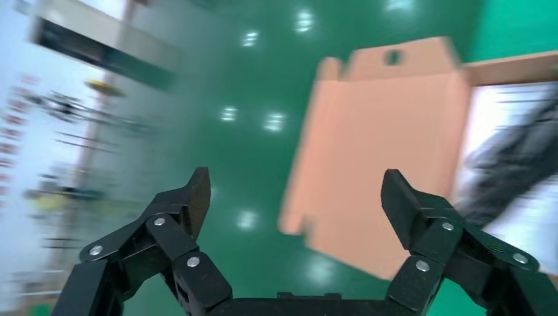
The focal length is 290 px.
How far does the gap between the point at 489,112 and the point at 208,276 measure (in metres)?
0.355

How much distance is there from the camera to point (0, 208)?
94.96 inches

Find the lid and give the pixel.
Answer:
[381, 151]

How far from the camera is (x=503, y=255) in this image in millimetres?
95

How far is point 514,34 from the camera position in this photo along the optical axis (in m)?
0.332

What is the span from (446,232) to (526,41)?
35.0 centimetres

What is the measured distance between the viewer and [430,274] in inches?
3.27

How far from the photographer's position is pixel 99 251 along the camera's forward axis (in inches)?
3.71

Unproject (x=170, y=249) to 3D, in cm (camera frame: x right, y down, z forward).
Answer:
(-3.6, 2.9, 9.3)

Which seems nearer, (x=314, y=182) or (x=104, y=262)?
(x=104, y=262)

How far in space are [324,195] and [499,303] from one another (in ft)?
1.121

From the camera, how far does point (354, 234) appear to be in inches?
15.36

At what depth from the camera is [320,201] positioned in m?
0.438

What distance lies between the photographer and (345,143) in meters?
0.431

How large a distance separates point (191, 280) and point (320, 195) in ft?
1.211

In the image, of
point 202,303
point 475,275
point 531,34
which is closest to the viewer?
point 202,303

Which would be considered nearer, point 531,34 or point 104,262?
point 104,262

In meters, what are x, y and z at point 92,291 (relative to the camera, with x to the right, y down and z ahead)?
(-0.051, 0.036, 0.077)
